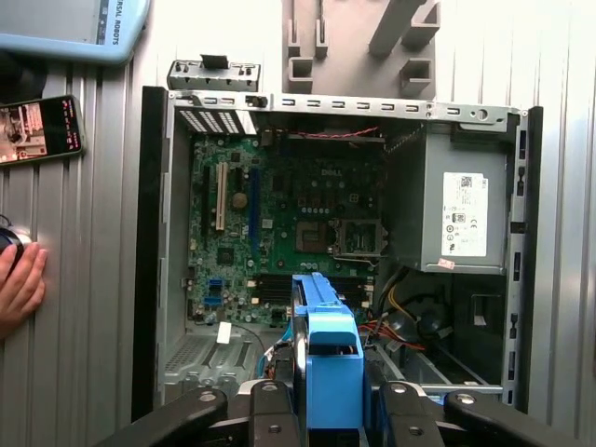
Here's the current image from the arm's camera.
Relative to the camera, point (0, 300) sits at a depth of forty-four centimetres.
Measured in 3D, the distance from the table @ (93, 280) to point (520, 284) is fifty centimetres.
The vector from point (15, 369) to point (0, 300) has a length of eleven centimetres.
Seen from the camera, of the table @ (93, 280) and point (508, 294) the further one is the table @ (93, 280).
